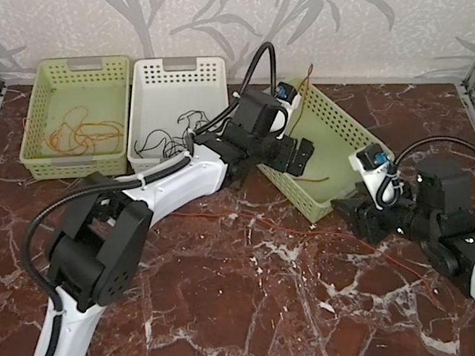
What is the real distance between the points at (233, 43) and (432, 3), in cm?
45.4
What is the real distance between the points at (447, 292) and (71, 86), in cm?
92.1
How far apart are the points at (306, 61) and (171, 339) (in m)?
0.714
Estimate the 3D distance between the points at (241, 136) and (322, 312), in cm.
36.3
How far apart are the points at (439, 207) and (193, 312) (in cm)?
45.6
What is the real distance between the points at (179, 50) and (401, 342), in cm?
77.1
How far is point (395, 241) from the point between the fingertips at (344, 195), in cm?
20.3
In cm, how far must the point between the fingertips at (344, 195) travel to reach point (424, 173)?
20.4
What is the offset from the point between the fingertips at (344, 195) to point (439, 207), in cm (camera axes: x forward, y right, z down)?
-19.7, 7.4, -1.2
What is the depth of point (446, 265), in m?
0.614
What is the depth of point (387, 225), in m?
0.745
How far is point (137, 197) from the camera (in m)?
0.574
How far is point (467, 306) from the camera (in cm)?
89.1
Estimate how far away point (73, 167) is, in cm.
102.6
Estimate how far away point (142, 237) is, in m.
0.561
